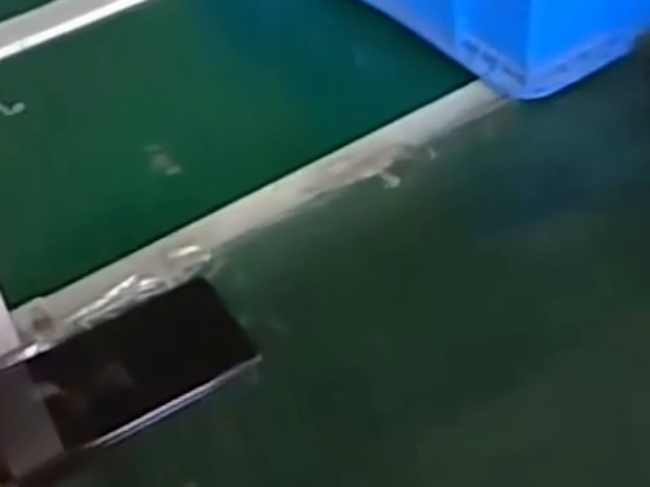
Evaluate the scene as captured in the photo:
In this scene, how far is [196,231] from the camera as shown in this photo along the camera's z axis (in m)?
0.65

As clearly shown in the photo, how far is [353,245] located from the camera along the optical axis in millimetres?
623

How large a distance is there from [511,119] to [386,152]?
9.5cm

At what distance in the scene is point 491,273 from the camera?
1.904 feet

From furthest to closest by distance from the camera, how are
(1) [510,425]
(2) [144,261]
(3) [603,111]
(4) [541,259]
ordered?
1. (3) [603,111]
2. (2) [144,261]
3. (4) [541,259]
4. (1) [510,425]

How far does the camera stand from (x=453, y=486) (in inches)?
19.85

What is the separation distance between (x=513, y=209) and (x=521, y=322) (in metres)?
0.09

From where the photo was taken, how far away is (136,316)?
60.4 centimetres

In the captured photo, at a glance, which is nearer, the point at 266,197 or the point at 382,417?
the point at 382,417

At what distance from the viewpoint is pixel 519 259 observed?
58.3 centimetres

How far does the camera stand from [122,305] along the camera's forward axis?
0.61 m

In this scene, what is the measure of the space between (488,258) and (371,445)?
0.446ft

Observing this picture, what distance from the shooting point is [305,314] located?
591 millimetres

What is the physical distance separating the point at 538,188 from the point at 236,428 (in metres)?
0.24

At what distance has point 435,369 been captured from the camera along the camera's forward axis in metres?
0.55

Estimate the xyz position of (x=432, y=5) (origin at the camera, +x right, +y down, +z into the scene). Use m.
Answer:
(0.082, -0.182, 0.768)

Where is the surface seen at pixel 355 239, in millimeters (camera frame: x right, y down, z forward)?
(19, -2, 627)

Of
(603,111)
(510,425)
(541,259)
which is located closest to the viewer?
(510,425)

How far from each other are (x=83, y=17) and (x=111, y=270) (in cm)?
37.5

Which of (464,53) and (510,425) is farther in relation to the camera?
(464,53)

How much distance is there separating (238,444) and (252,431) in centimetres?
1.0

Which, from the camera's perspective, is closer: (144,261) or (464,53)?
(144,261)

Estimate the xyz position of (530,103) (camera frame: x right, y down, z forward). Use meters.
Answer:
(0.148, -0.101, 0.726)
